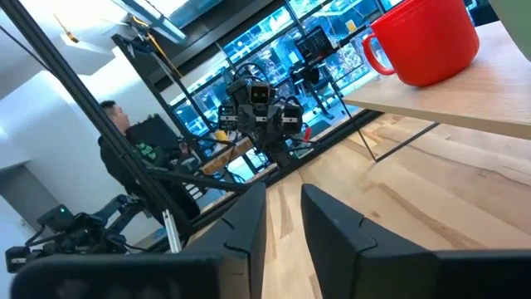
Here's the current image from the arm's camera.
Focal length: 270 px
Q1. How far do I shift left or right to line up with the green cup?
A1. 16.1 centimeters to the right

Q2. How far do I shift left or right to line up with the red mug?
A2. 14.9 centimeters to the right

Q3. Report the depth value at the red mug.
A3. 26.6 centimeters

Q4. To aim at the green cup, must I shift up or down in what my camera sees?
A4. up

